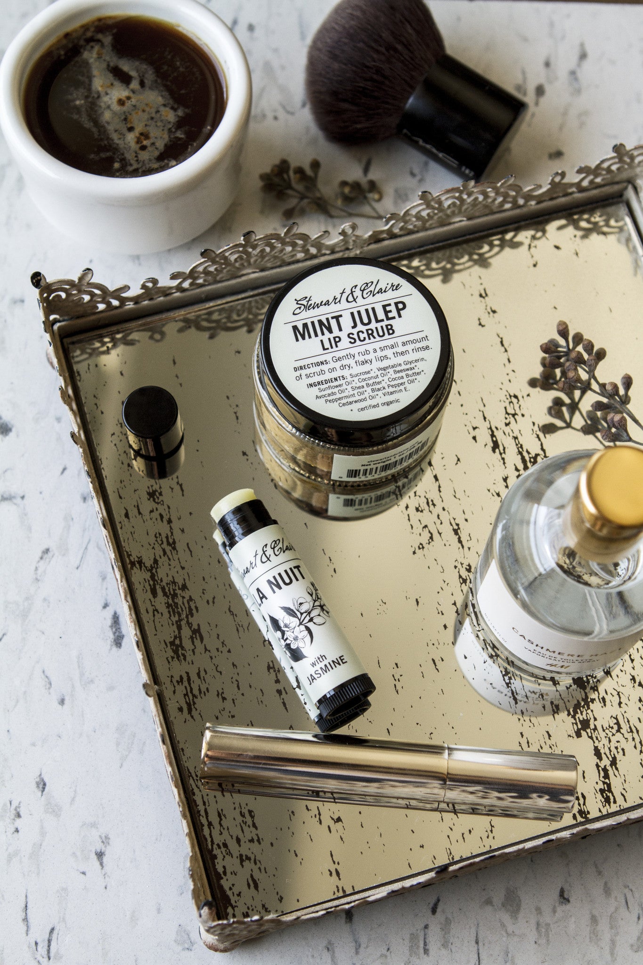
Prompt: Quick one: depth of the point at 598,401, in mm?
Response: 366 mm

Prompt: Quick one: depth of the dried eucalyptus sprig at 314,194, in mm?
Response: 398 mm

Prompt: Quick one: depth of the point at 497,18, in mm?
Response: 422 mm

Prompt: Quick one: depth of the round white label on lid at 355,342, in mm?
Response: 333 mm

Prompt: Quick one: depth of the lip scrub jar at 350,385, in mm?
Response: 327 mm

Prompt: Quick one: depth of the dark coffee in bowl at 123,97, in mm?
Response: 365 mm

